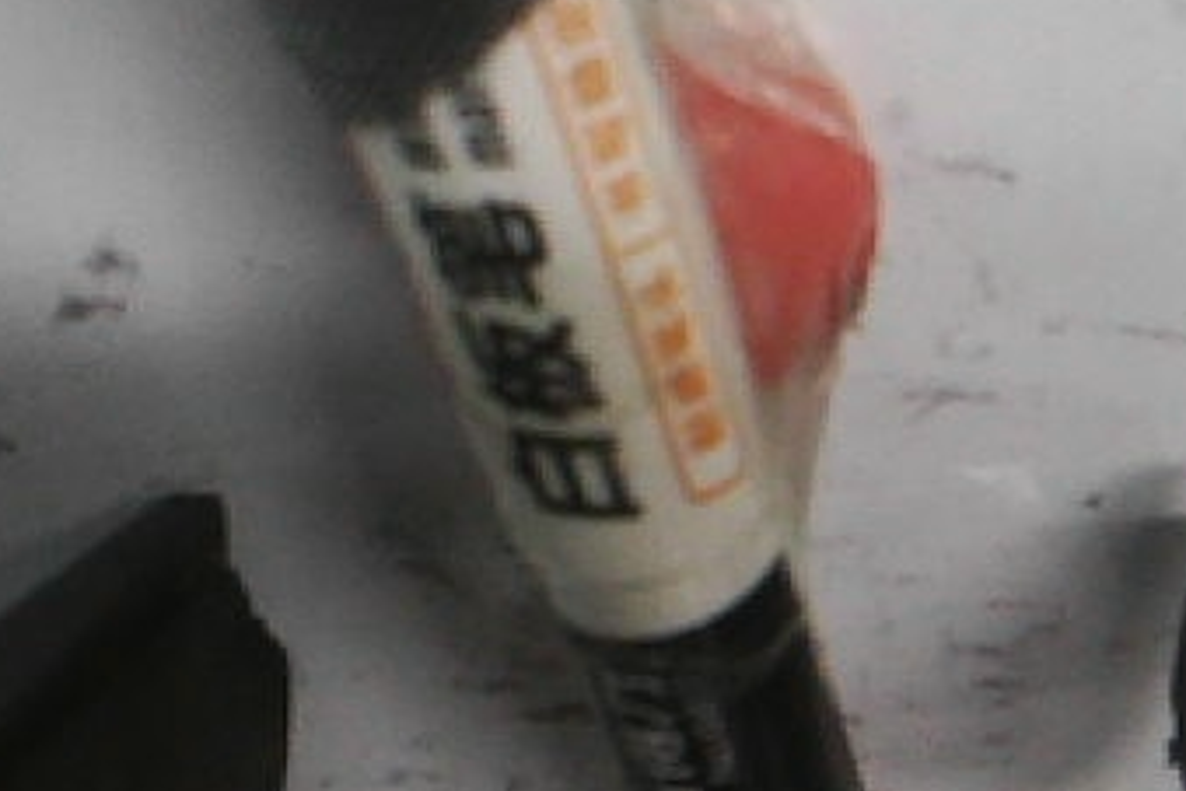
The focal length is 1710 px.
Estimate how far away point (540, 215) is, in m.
0.08
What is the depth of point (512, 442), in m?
0.09
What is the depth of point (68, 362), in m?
0.12
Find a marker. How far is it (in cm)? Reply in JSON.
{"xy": [537, 187], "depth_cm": 8.3}
